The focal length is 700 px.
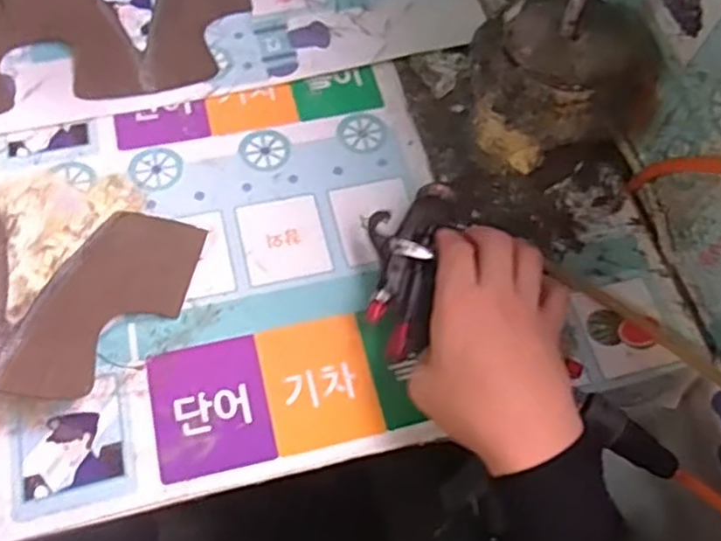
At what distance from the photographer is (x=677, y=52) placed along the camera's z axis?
1.575 feet

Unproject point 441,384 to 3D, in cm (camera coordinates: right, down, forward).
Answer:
(4.6, 6.4, 39.2)

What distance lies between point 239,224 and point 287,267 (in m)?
0.050

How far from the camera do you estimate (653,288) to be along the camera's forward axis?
508mm

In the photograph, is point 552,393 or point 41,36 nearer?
point 552,393

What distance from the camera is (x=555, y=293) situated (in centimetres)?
45.1

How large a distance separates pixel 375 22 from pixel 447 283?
288mm

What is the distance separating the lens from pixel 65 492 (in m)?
0.417

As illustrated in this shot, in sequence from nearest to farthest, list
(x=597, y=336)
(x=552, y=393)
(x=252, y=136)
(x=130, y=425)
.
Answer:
(x=552, y=393) < (x=130, y=425) < (x=597, y=336) < (x=252, y=136)

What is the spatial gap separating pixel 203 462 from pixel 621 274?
1.048 feet

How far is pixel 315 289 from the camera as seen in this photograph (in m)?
0.488

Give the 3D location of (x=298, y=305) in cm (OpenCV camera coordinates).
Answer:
(-4.3, 2.4, 48.2)

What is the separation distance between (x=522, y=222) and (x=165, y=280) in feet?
0.851

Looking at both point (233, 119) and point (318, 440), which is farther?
point (233, 119)

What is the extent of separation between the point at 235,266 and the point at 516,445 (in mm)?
229

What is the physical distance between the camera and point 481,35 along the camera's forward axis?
1.580 ft

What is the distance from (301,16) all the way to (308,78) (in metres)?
0.067

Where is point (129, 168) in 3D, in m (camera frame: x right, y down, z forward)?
(-0.172, -0.076, 0.523)

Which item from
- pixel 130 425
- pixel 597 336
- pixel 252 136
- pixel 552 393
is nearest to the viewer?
pixel 552 393

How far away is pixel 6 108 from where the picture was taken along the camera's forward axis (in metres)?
0.539

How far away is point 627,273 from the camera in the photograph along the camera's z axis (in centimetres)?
51.1

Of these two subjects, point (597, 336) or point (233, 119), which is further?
point (233, 119)

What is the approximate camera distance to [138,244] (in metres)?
0.484
